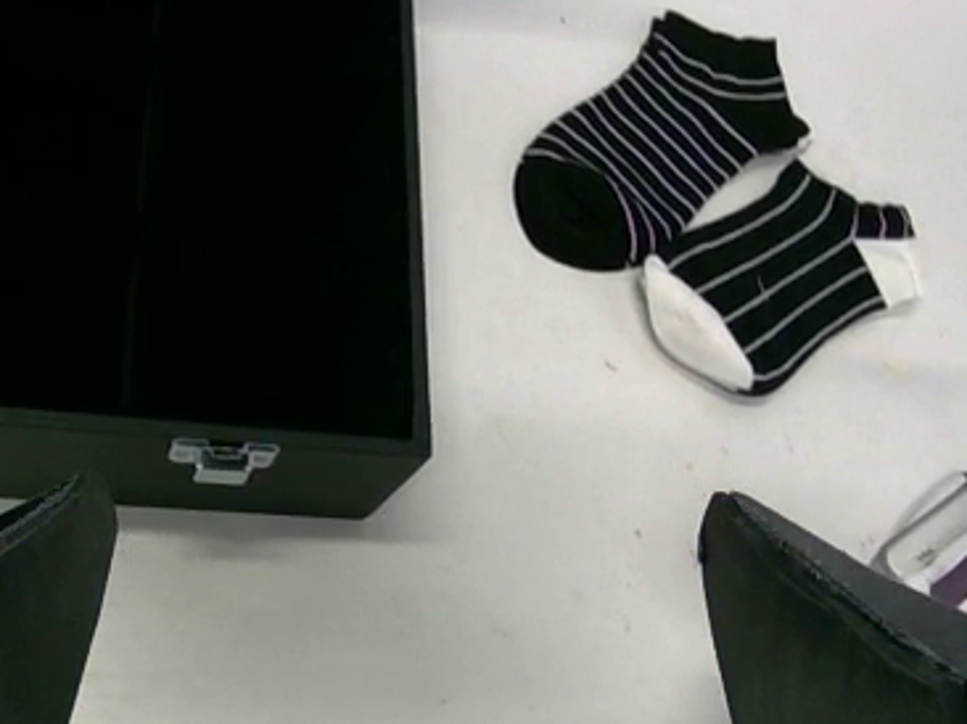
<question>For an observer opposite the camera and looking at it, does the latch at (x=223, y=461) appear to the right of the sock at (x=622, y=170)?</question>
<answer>Yes</answer>
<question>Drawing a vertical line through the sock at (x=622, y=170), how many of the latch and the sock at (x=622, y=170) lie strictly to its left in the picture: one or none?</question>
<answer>One</answer>
